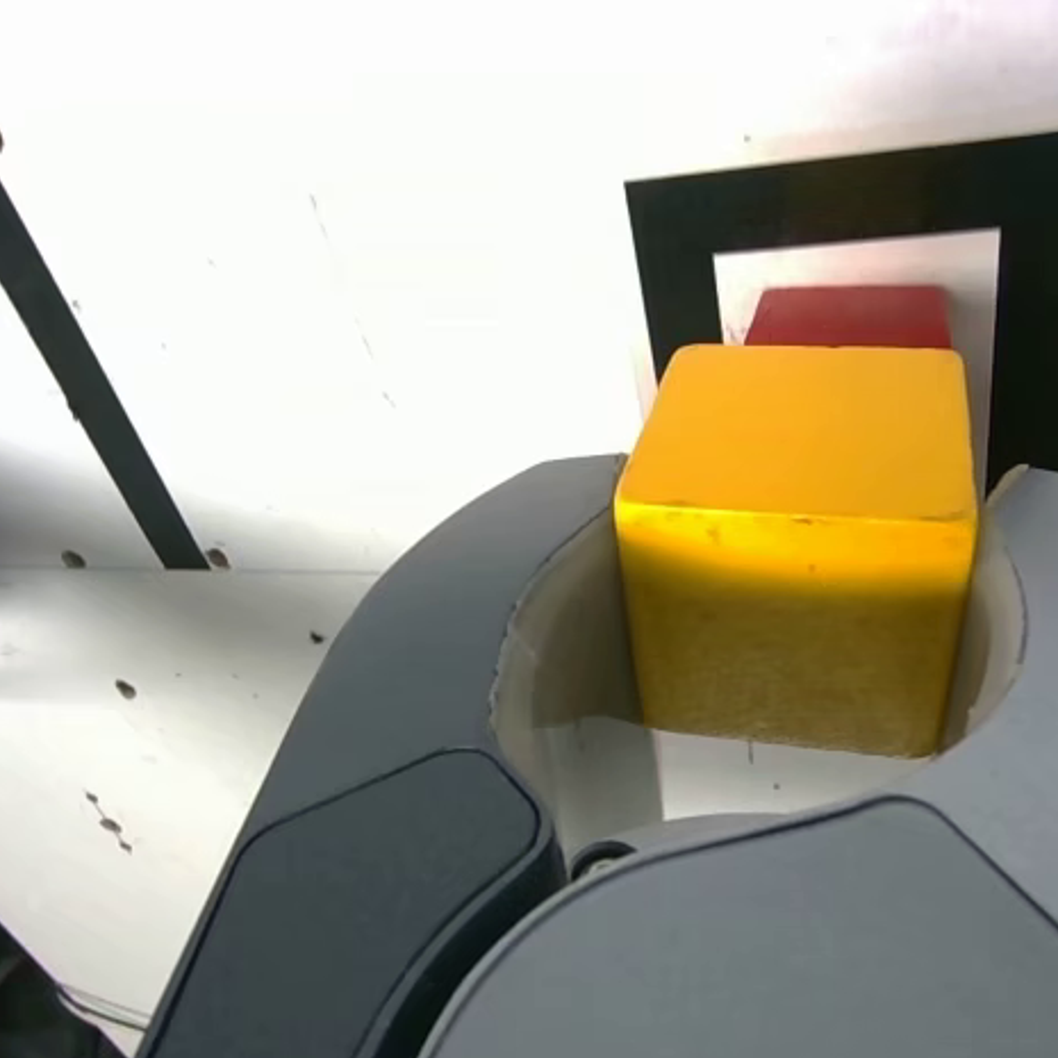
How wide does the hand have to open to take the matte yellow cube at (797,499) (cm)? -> Approximately 3.8 cm
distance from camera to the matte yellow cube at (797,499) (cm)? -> Approximately 9.8 cm
